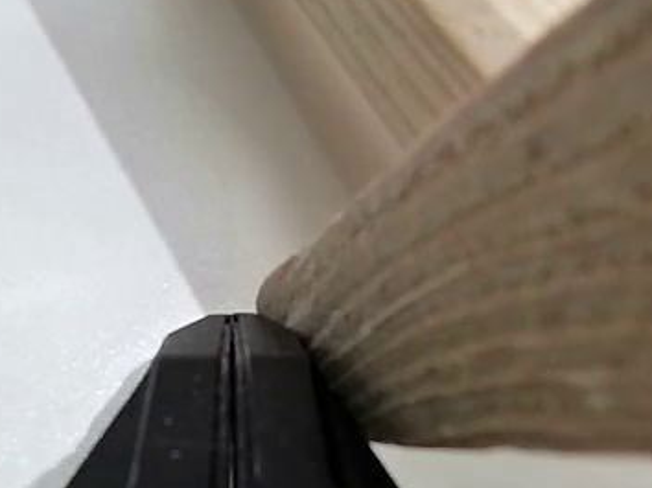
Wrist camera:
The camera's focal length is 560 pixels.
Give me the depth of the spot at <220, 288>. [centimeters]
approximately 11 cm
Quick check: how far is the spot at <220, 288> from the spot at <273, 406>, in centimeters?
approximately 5 cm
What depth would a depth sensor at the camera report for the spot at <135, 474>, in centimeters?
approximately 6 cm
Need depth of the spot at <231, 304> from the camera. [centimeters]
approximately 11 cm
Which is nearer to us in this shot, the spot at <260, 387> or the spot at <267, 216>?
the spot at <260, 387>
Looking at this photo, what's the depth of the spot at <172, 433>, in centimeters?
approximately 6 cm
